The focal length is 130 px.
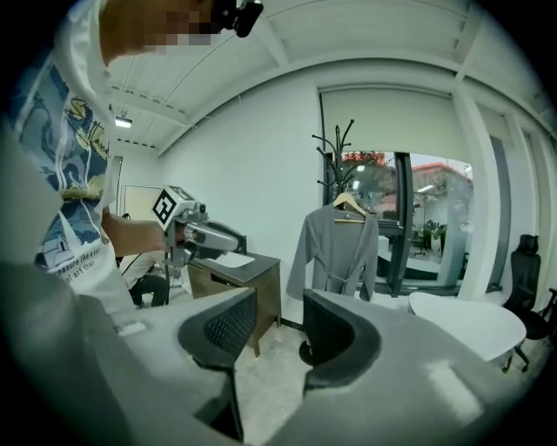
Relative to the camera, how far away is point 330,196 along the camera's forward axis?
114.0 centimetres

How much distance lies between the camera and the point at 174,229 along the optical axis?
0.20m

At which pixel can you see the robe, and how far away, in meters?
[338, 248], 0.691 meters

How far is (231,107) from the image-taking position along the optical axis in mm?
1388

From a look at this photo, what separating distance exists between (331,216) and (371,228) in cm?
25.6

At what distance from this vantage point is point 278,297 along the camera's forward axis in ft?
3.75

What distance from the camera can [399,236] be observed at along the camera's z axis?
37.39 inches

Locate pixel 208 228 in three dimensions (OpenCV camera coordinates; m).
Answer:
(-0.135, 0.010, 0.232)

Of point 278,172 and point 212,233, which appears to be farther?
point 278,172

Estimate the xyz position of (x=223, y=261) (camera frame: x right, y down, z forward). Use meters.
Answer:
(-0.454, 0.311, 0.991)

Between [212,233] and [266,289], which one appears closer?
[212,233]

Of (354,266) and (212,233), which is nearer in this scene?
(212,233)

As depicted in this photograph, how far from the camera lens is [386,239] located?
108.9 centimetres

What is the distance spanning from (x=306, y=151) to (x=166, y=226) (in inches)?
43.16

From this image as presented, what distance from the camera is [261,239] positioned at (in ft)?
3.95

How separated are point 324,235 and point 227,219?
1.09m

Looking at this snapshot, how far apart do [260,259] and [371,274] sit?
2.766 feet

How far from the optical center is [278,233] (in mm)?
1131
